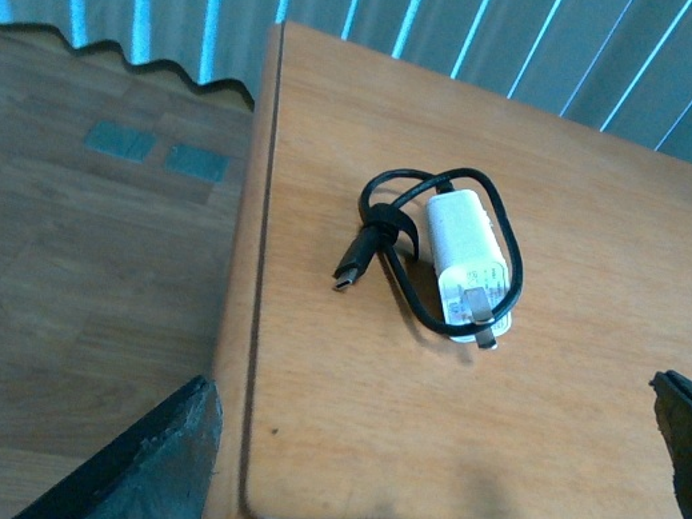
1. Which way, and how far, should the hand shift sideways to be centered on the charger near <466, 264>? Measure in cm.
2.0 cm right
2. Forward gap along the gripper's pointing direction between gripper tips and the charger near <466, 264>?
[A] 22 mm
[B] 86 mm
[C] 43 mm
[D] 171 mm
B
